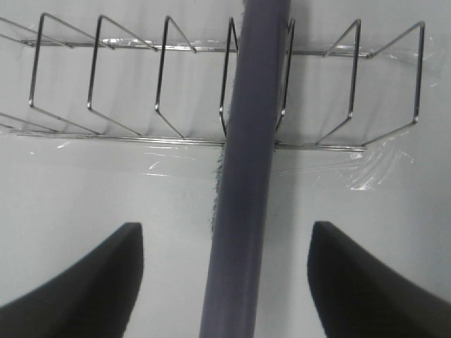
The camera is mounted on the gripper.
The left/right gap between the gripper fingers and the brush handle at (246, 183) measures 1.4 centimeters to the right.
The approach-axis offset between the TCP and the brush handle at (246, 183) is 8.9 centimeters.
